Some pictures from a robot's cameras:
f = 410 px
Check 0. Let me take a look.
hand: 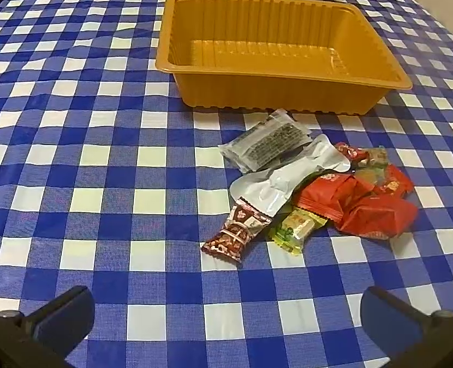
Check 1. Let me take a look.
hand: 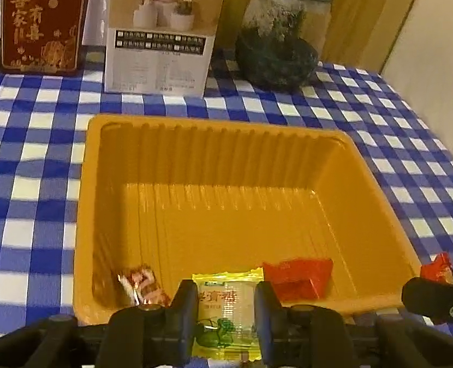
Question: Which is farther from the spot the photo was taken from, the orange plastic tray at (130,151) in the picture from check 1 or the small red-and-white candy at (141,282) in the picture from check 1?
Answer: The orange plastic tray is further away.

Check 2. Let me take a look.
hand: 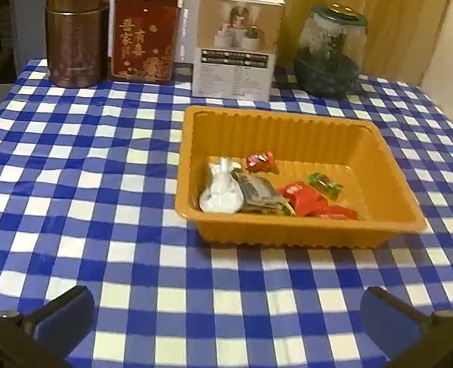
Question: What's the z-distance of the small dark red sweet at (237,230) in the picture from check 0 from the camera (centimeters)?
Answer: The depth is 32.0 cm.

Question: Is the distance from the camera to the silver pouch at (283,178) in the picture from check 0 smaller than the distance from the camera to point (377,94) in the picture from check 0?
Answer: yes

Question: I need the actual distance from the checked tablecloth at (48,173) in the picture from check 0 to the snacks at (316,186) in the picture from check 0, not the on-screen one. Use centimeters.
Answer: ~24.3 cm

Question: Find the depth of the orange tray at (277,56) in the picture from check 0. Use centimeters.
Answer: It's about 53.6 cm away.

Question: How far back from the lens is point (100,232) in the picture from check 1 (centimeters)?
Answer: Looks like 29.2 cm.

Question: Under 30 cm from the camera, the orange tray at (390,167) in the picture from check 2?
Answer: no

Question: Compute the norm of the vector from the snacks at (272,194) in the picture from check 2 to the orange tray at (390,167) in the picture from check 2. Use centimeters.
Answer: roughly 16.1 cm

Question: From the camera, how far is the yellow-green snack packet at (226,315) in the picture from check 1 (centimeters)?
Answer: Its depth is about 14.0 cm.

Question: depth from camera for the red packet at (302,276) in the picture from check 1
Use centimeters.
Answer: Somewhere near 31.8 cm.

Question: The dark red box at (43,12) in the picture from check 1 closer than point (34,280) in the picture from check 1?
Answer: no

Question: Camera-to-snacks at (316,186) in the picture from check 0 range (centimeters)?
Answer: Roughly 34.7 cm from the viewpoint.

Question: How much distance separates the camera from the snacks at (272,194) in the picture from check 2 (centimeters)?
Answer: The camera is 46.3 cm from the snacks at (272,194) in the picture from check 2.

